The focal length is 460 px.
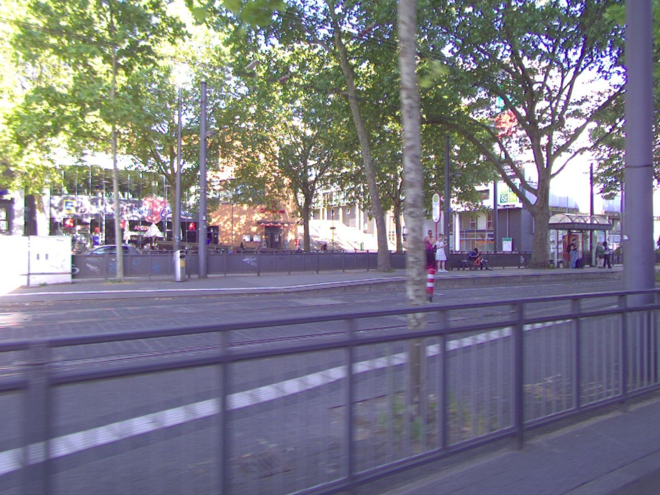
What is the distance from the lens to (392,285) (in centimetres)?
1579

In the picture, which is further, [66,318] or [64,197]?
[64,197]

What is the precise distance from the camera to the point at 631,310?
14.2 ft

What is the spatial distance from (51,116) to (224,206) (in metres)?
47.6

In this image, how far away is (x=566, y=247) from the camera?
27.3m

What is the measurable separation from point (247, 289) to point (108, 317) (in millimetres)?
4907

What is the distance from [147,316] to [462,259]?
20025 millimetres

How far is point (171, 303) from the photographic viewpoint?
412 inches

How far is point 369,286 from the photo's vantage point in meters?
15.2

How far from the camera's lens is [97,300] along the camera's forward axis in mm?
10644

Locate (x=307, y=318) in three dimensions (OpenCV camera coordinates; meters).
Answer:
(-0.44, 1.28, 8.76)

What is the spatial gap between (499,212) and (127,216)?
50.5 m

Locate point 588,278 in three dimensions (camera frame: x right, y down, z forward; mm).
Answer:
(10868, 1258, 20597)

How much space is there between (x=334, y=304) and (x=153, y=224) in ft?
161

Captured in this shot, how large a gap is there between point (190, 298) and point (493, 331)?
729 cm

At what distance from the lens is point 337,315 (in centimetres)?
914

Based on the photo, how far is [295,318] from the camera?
863cm

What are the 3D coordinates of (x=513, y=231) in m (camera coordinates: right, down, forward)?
(24.99, -2.07, 65.89)

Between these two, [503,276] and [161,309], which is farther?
[503,276]

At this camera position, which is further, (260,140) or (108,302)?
(260,140)

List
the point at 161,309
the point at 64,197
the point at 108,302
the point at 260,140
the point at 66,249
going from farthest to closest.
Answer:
1. the point at 64,197
2. the point at 260,140
3. the point at 66,249
4. the point at 108,302
5. the point at 161,309

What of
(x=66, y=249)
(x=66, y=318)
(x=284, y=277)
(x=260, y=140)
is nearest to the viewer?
(x=66, y=318)

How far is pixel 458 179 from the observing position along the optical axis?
4147 centimetres
